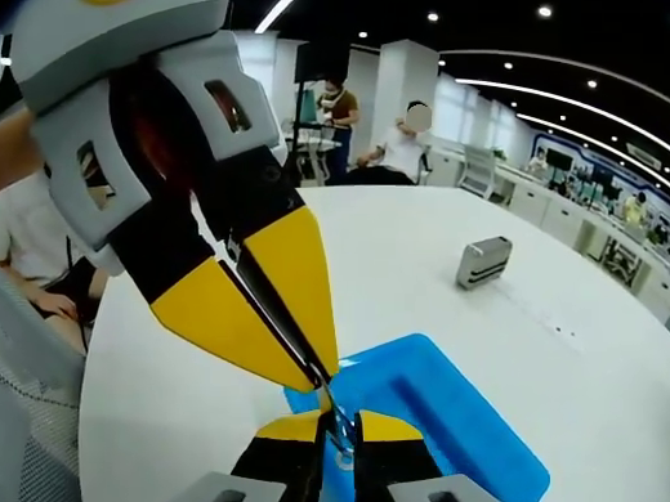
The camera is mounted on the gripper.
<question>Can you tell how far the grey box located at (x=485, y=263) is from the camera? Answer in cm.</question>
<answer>37 cm.</answer>
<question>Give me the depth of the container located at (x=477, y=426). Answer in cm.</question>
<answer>I'd say 15 cm.</answer>
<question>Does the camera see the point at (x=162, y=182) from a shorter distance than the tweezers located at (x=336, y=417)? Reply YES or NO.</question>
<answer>YES.</answer>
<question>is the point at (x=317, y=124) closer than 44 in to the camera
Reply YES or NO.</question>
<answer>NO.</answer>
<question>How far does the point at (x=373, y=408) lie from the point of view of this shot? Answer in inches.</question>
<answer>Maybe 8 in.</answer>
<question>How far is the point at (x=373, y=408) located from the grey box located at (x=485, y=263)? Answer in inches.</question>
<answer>roughly 11 in</answer>
